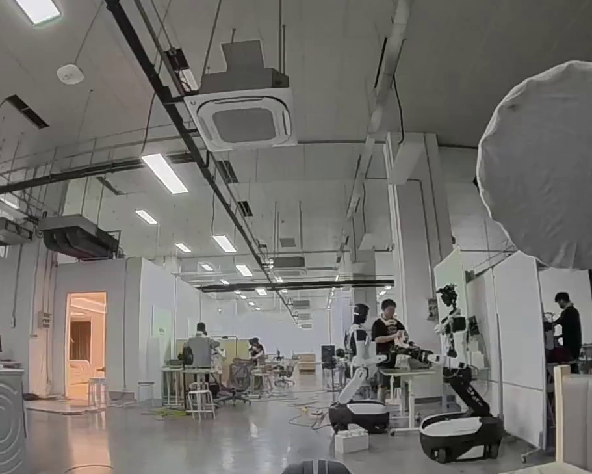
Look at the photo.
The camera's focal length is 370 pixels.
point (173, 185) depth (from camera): 5.2 meters
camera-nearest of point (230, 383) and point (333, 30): point (333, 30)
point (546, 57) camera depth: 4.5 meters
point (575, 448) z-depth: 0.9 meters
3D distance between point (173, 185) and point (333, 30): 3.1 meters
